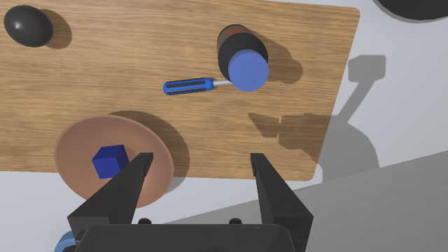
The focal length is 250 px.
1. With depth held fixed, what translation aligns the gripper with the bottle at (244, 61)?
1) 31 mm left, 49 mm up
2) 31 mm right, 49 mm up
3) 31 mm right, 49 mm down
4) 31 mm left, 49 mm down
2
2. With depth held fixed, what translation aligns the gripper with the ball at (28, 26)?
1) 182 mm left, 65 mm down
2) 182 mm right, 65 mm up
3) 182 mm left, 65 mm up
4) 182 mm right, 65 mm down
3
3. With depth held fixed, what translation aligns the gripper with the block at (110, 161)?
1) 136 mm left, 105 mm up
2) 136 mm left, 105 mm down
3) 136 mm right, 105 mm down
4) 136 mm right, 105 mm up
2
